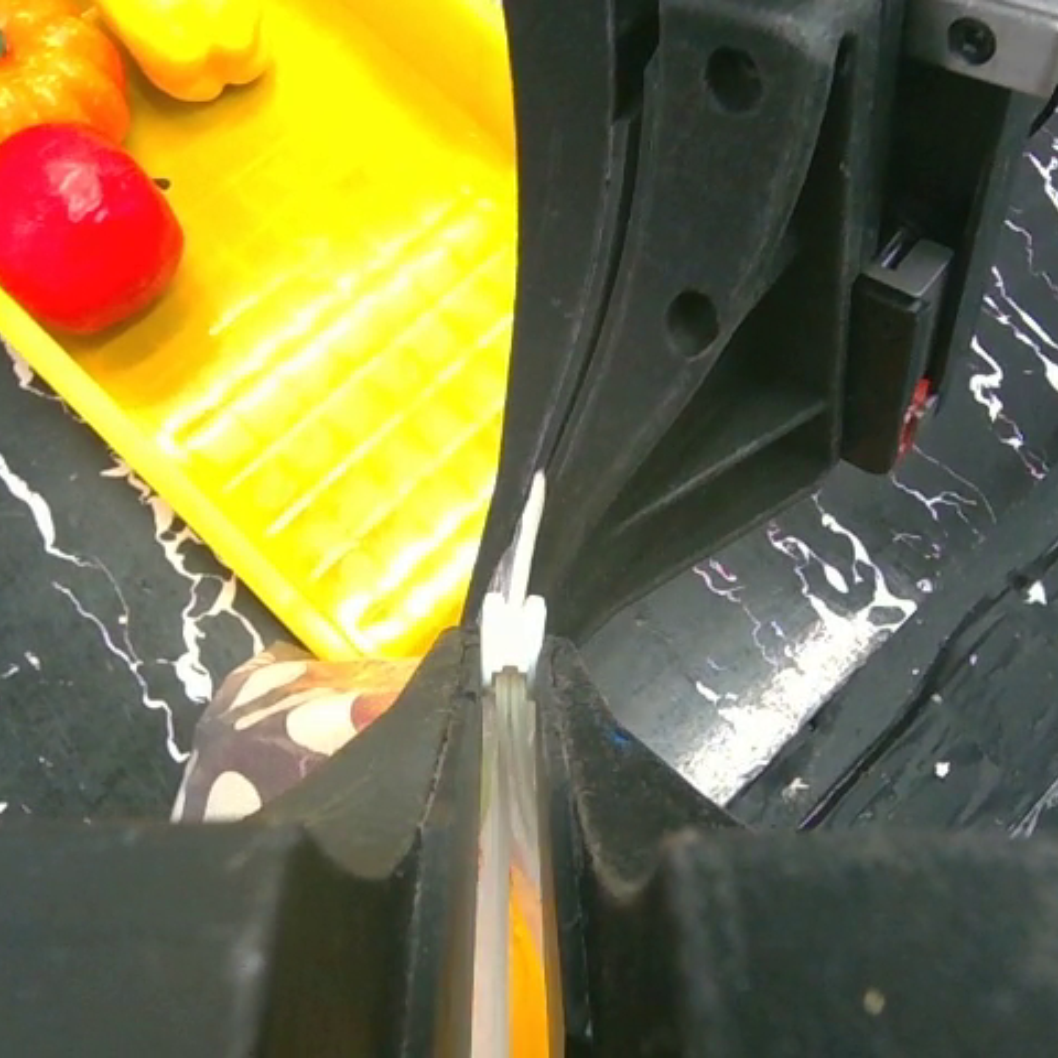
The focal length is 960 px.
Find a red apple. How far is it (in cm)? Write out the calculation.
Location: (71, 223)
Opposite edges: (6, 290), (135, 161)
Span in the image = √((135 − 6)² + (290 − 161)²) = 182 px
Physical span ≈ 6.9 cm
Distance from the camera = focal length × physical span / span in the image = 960 × 6.9 / 182 = 36.4 cm
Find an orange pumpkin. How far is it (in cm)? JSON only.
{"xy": [14, 65], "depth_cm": 38.3}
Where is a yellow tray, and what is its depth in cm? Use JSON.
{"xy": [333, 331], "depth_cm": 42.8}
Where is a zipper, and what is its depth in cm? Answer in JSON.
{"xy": [514, 624], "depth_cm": 14.0}
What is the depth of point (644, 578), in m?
0.180
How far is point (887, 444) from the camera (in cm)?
17.2
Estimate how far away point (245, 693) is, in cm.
27.3
